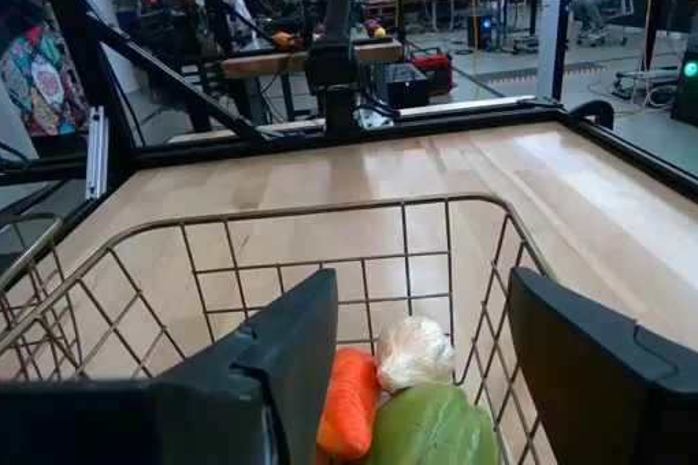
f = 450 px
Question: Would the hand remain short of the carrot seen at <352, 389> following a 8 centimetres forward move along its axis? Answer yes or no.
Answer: No

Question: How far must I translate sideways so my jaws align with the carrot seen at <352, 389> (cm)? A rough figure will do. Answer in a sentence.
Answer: The side offset from the fingertips to the carrot seen at <352, 389> works out to 2 centimetres left.

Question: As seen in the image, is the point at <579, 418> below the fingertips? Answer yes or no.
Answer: Yes.

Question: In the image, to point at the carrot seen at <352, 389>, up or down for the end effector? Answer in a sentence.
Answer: In the camera picture, the jaws need to travel toward the carrot seen at <352, 389> by going down.

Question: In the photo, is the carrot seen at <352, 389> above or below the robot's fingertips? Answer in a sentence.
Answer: The carrot seen at <352, 389> appears below the robot's fingertips in the photo.

